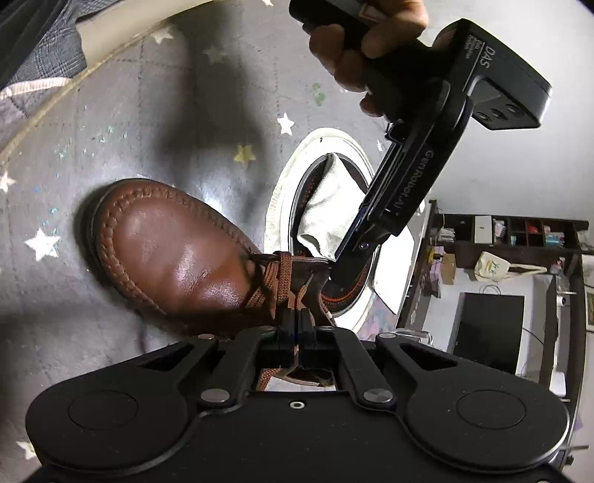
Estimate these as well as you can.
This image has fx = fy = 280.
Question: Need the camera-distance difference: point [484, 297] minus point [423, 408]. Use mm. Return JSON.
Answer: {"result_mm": 1988}

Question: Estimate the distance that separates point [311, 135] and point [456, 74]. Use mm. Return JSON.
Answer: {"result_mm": 216}

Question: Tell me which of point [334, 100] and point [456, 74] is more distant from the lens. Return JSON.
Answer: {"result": "point [334, 100]"}

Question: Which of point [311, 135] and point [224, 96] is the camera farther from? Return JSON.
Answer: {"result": "point [311, 135]"}

